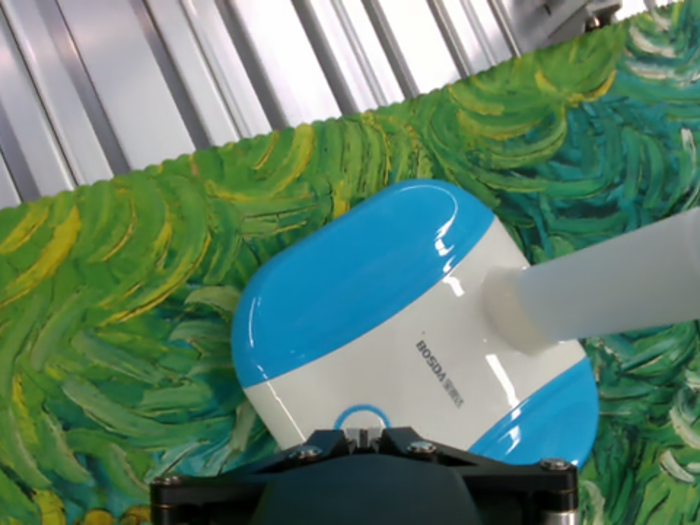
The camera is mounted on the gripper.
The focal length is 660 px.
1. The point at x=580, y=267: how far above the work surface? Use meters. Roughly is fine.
0.09m
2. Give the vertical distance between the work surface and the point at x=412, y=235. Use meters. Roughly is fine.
0.03m
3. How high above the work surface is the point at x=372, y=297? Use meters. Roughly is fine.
0.03m
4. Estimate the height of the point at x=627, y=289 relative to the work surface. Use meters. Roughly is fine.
0.12m
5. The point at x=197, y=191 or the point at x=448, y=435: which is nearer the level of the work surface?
the point at x=197, y=191
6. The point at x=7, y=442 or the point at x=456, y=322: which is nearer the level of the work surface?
the point at x=7, y=442
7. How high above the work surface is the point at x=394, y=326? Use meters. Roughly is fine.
0.03m
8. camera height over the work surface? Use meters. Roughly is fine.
0.31m
